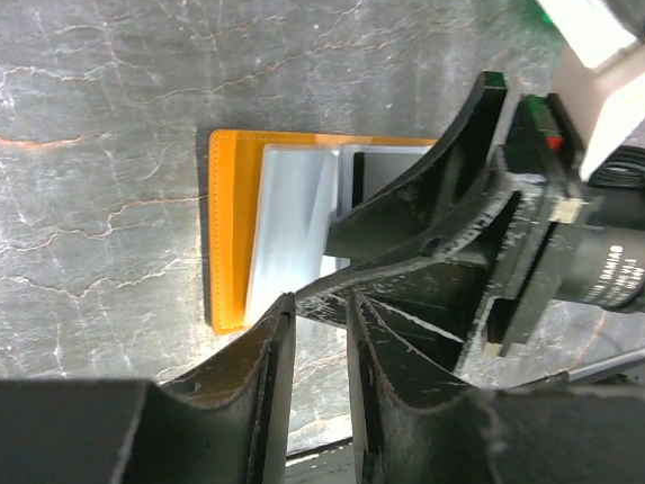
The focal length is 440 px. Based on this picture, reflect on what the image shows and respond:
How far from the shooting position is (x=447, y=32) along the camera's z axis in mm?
281

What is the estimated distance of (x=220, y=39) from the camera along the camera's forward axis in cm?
21.2

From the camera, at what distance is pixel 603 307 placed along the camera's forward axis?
0.582ft

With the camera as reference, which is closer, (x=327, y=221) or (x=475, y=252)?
(x=475, y=252)

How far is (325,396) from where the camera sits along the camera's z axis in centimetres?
28.1

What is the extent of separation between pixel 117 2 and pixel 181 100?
46 millimetres

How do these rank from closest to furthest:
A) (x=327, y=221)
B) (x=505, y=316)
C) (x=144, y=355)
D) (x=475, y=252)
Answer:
1. (x=475, y=252)
2. (x=505, y=316)
3. (x=144, y=355)
4. (x=327, y=221)

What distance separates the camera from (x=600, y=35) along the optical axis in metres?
0.127

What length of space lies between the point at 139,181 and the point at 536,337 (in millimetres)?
353

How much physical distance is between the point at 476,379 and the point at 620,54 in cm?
28.6

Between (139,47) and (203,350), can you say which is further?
(203,350)

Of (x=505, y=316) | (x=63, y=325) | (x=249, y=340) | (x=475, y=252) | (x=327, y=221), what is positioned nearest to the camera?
(x=249, y=340)

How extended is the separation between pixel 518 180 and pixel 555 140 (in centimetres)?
3.2

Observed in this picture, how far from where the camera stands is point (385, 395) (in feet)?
0.221

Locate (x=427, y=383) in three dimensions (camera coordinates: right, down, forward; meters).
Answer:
(0.018, 0.024, 0.075)

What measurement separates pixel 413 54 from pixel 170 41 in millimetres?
145

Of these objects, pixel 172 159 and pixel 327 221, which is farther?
pixel 327 221

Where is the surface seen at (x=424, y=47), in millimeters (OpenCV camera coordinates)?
(64, -121, 274)

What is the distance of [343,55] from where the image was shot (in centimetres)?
24.7

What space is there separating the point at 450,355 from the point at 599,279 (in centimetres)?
6.4

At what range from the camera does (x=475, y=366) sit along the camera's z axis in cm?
35.4

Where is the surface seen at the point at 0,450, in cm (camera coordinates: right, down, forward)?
(-2.2, 1.5, 3.0)

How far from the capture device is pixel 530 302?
0.164 m
